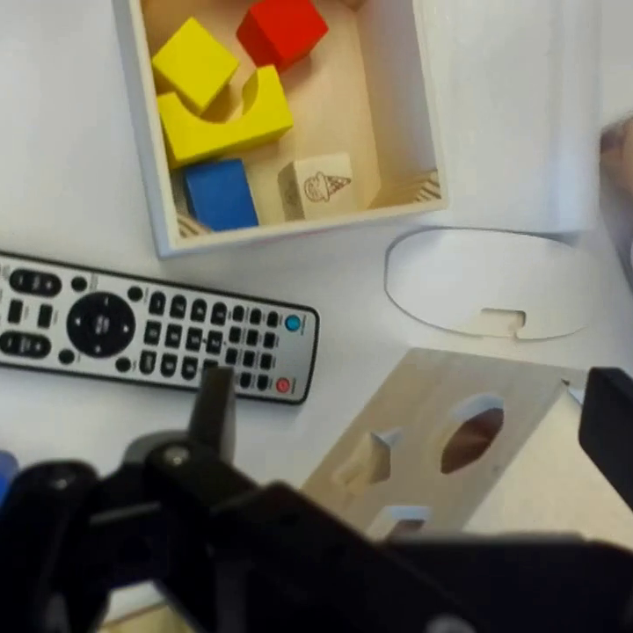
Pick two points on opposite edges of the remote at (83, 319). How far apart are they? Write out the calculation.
Physical size ~ 4.9 cm
Endpoints: (74, 374), (92, 268)
Size in the image = sqrt((92 - 74)**2 + (374 - 268)**2) = 108 px
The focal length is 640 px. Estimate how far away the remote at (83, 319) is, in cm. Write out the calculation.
Distance = focal length * physical size / size in the image = 640 * 4.9 / 108 = 29.0 cm
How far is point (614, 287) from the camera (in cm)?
40.2
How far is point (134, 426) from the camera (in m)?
0.321
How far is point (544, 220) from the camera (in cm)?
37.6
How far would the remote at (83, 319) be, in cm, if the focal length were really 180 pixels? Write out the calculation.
Distance = focal length * physical size / size in the image = 180 * 4.9 / 108 = 8.2 cm
